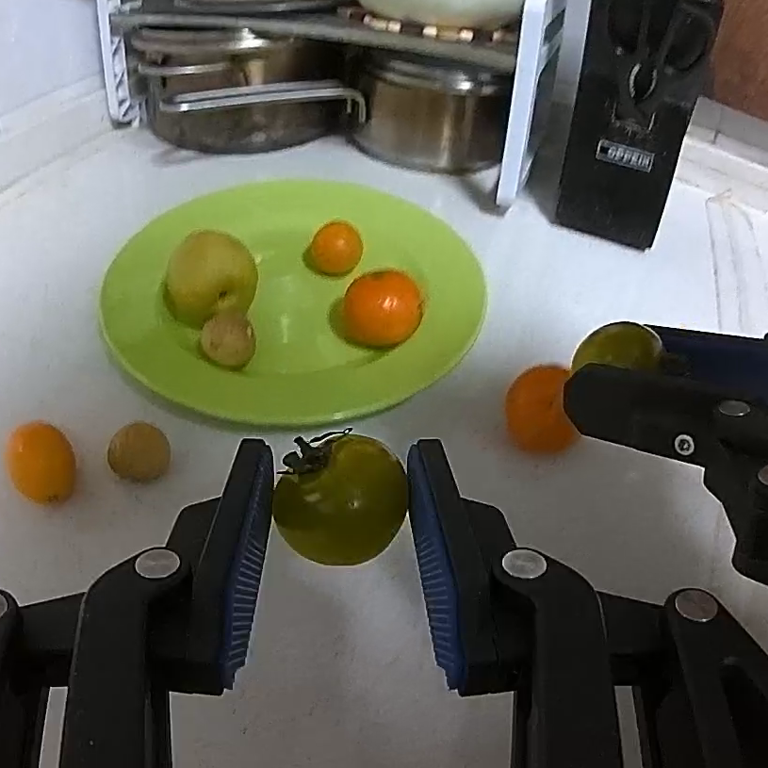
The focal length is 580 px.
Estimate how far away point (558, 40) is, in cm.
43.5
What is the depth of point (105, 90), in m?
0.523
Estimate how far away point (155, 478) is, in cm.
23.9
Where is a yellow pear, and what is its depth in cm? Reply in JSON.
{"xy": [212, 277], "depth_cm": 28.7}
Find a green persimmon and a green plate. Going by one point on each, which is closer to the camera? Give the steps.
Green persimmon: at (339, 513), depth ~ 11.0 cm
Green plate: at (149, 367), depth ~ 26.8 cm
Compare the depths: 11.0 < 26.8
Closer to the camera: green persimmon
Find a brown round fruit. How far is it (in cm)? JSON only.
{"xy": [139, 451], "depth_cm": 22.9}
